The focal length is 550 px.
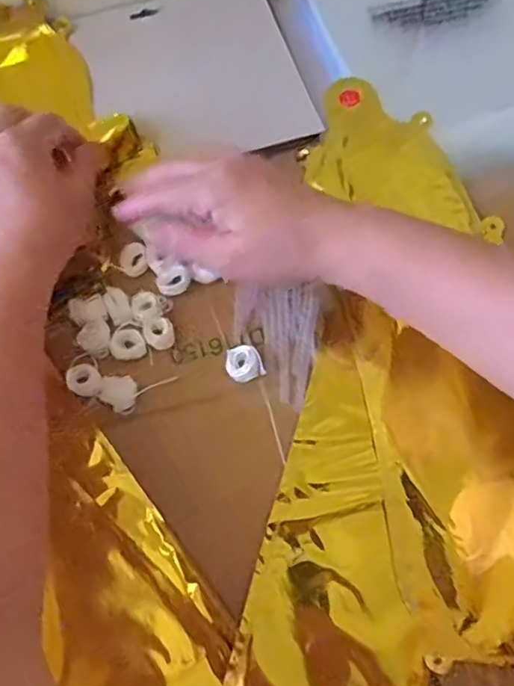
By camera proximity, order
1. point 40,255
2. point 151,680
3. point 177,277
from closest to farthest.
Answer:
point 151,680
point 40,255
point 177,277

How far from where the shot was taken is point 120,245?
38.4 centimetres

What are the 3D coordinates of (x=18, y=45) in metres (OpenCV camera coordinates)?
(-0.188, -0.234, 0.455)

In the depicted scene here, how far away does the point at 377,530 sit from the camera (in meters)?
0.34

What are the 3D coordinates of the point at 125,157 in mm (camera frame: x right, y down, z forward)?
(-95, -133, 411)

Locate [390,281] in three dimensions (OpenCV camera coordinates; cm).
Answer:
(7.3, -3.3, 30.7)

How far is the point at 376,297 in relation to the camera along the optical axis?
12.48 inches

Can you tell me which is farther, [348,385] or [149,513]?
[348,385]

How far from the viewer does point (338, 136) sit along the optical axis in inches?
16.83

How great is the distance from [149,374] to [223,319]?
6.1cm

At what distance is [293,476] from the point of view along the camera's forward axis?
336 millimetres

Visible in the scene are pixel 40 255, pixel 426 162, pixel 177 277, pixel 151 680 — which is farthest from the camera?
pixel 426 162

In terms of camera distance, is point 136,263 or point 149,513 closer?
point 149,513

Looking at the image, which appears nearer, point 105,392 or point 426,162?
point 105,392

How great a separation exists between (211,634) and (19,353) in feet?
0.63

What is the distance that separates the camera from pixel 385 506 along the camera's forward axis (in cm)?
33.9

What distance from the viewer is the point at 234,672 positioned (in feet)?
0.98

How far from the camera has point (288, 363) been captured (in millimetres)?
363

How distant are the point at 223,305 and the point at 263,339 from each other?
0.04 metres

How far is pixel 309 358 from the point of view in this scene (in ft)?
1.20

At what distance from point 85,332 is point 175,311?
6.0 centimetres

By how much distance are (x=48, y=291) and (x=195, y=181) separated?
0.11 metres

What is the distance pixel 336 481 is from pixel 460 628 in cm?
11.1
